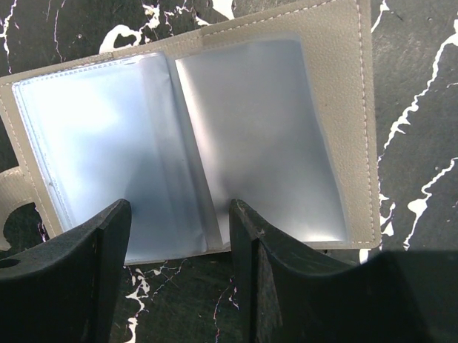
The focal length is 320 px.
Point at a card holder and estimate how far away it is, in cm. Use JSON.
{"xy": [184, 122], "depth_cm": 13.7}
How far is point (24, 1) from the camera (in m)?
0.147
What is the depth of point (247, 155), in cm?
13.7
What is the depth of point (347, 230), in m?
0.142
